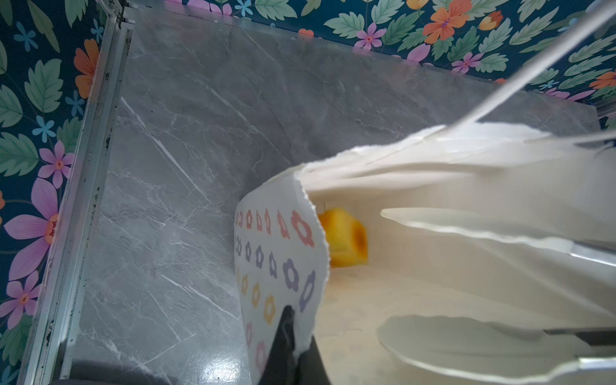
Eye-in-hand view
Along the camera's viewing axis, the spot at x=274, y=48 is 40.3cm out.
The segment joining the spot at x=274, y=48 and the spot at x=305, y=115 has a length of 13.5cm.
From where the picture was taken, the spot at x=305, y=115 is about 39.2cm away.
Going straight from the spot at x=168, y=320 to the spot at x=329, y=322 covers 24.3cm.
